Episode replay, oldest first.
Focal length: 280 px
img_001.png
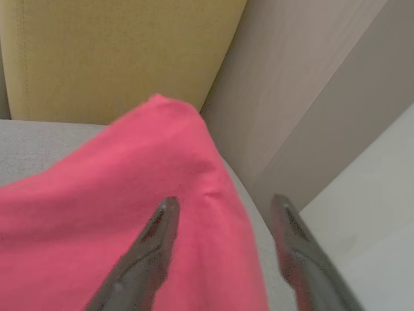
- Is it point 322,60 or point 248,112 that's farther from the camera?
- Point 248,112 is further away.
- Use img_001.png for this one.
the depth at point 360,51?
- Depth: 30.5 cm.
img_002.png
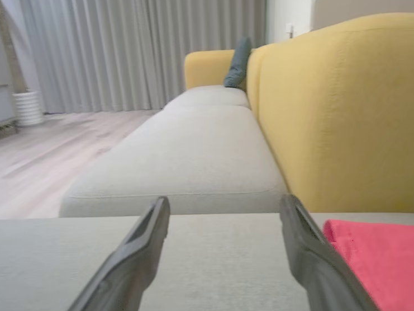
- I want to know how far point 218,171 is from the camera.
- Roughly 67.9 cm.
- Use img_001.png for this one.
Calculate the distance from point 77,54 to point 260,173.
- 30.3 cm or so.
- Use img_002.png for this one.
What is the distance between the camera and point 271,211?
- Its depth is about 61.9 cm.
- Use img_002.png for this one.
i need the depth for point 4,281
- 32.1 cm from the camera.
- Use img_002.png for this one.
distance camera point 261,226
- Roughly 40.3 cm.
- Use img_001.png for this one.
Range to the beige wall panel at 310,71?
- 34.6 cm from the camera.
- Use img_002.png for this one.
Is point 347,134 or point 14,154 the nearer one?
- Closer: point 347,134
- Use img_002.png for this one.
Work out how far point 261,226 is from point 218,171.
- They're about 28.8 cm apart.
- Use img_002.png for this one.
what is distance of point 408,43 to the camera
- Approximately 44.9 cm.
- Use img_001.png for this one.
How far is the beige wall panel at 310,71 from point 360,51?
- Approximately 5.9 cm.
